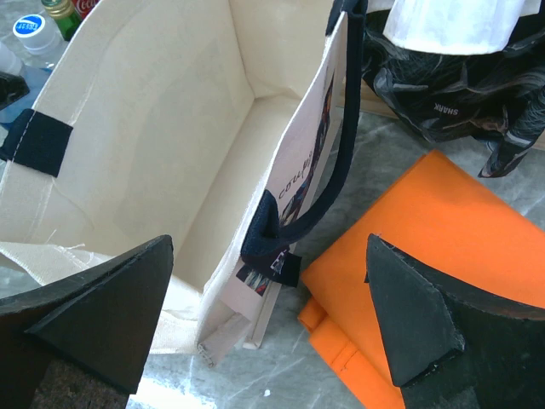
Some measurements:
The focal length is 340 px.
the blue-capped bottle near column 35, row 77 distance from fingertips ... 0.261 m
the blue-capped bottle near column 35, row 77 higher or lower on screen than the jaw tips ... higher
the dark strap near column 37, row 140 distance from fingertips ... 0.167 m
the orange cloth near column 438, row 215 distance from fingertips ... 0.311 m
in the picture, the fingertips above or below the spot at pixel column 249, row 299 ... above
